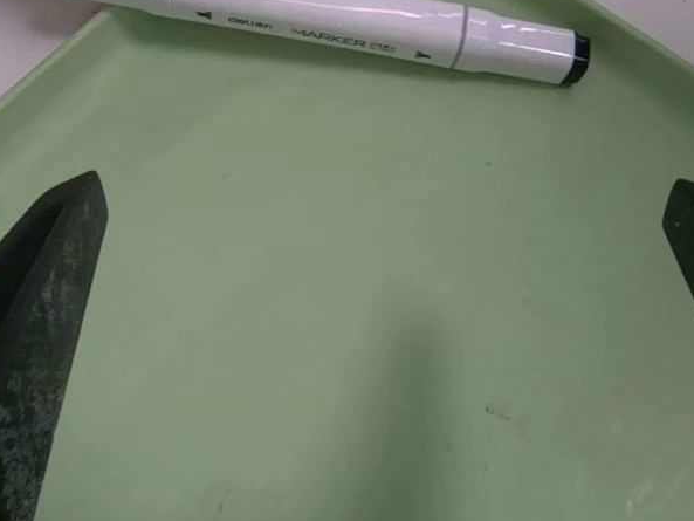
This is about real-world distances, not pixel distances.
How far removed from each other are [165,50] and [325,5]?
52mm

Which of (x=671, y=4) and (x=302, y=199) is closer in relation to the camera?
(x=302, y=199)

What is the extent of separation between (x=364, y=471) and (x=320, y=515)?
15 millimetres

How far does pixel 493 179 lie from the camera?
20.8 centimetres

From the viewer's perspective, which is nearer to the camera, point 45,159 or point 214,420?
point 214,420

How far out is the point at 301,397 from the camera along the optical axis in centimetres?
18.8

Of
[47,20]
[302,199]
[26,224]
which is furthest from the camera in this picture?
[47,20]

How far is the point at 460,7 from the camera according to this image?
20.4 cm

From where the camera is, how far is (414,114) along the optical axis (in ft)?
0.70

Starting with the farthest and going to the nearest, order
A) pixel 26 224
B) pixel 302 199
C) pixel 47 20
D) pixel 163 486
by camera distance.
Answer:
pixel 47 20
pixel 302 199
pixel 163 486
pixel 26 224

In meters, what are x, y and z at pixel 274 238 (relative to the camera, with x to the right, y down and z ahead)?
(-0.020, -0.006, 0.201)

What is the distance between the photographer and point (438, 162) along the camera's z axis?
20.9 cm

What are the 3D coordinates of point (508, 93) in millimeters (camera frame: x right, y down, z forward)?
(46, -48, 217)

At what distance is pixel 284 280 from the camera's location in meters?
0.20

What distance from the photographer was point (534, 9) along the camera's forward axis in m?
0.23

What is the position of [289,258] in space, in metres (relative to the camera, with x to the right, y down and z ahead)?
(-0.015, -0.001, 0.200)

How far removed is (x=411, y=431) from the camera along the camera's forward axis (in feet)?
0.61

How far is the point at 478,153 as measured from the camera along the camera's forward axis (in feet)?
0.69

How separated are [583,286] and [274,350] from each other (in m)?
0.08

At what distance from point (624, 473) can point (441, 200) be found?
81mm

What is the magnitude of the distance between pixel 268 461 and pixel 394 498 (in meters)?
0.03

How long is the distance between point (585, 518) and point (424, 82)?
0.12 m

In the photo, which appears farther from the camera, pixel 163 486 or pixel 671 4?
pixel 671 4
